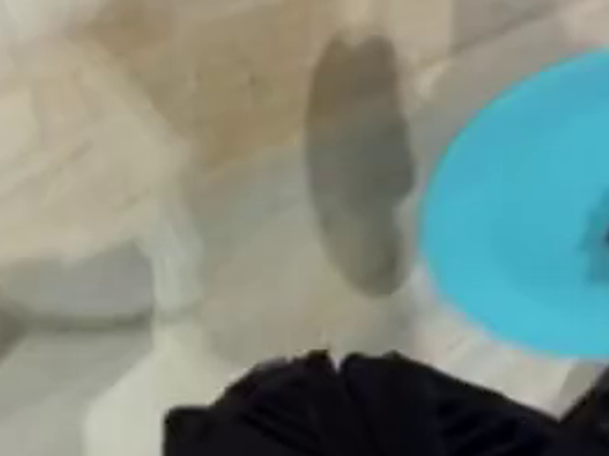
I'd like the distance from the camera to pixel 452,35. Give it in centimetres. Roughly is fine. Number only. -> 25
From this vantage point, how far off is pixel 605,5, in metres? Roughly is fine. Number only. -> 0.39
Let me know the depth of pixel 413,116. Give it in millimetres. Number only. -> 245
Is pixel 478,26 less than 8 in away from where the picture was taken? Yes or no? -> No
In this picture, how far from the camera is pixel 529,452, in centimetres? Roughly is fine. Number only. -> 16
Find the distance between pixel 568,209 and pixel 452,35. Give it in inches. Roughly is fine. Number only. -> 2
